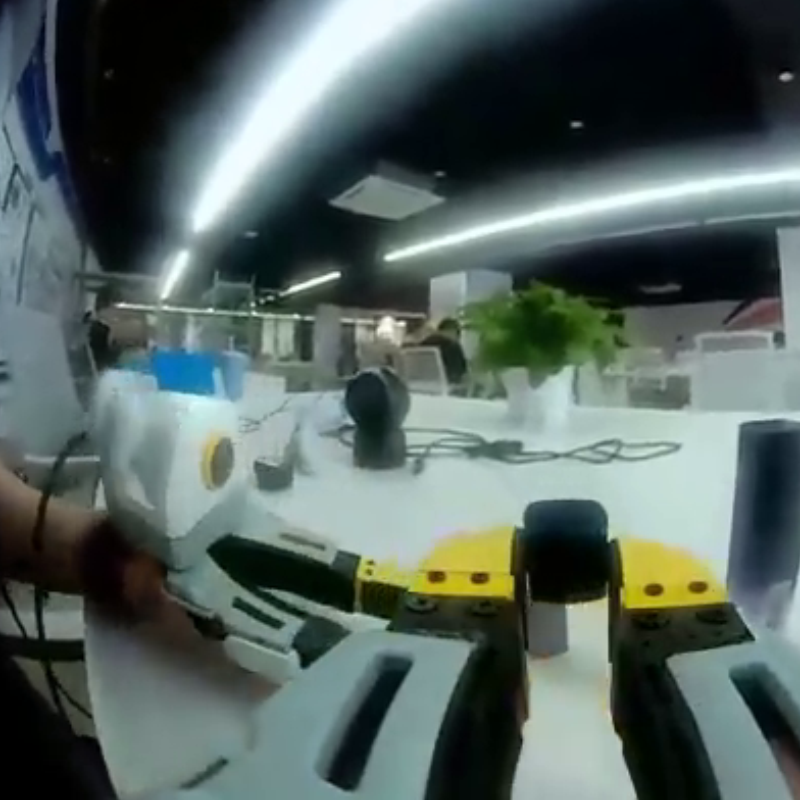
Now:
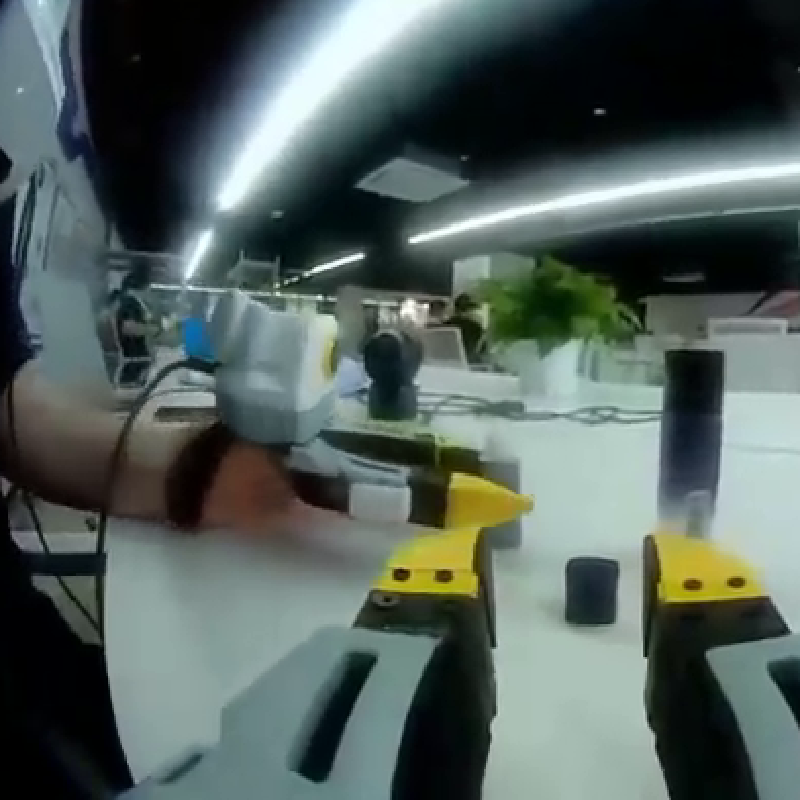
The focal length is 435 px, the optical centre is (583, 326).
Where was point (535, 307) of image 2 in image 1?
[525, 333]
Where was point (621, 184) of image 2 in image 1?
[599, 197]
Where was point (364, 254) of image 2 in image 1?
[340, 273]
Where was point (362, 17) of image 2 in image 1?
[336, 29]
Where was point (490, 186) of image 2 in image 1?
[467, 202]
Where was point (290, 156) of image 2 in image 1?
[264, 173]
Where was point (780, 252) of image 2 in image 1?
[758, 259]
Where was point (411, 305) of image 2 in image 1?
[388, 322]
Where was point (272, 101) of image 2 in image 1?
[245, 117]
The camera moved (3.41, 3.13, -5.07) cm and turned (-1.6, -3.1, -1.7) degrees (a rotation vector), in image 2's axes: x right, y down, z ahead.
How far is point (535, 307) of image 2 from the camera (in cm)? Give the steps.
Match in image 1: (525, 333)
Lens distortion: small
Corrected for the turn = (525, 333) rotated by (1.6, 3.1, 1.7) degrees = (549, 319)
Parallax in x = 549 - 535 = 14 px
Pixels from centre = 549 - 583 = -34 px
Depth = (focal length × move right - pixels from centre × move ahead) / parallax = (435 × 3.41 - (-34) × (-5.07)) / 14 = (1483.35 - 172.38) / 14 = 1310.97 / 14 = 93.6 cm
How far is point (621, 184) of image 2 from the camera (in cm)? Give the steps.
Match in image 1: (599, 197)
Lens distortion: small
Corrected for the turn = (599, 197) rotated by (1.6, 3.1, 1.7) degrees = (627, 184)
Parallax in x = 627 - 621 = 6 px, too small to triangulate
Depth ≈ 395.7 cm
